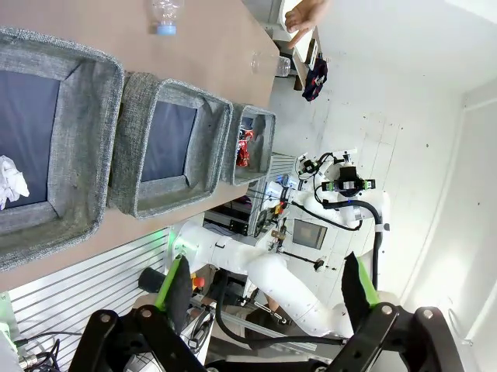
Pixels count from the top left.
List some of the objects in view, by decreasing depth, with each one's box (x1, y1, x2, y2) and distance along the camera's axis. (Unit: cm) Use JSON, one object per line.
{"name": "black backpack", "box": [302, 58, 328, 102], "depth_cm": 269.2}
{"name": "gray fabric basket", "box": [221, 104, 276, 186], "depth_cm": 95.8}
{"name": "gray fabric basket", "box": [109, 73, 233, 219], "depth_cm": 38.6}
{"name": "gray fabric basket", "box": [0, 28, 123, 270], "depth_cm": 29.6}
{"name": "white crumpled cloth", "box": [0, 156, 30, 210], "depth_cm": 22.8}

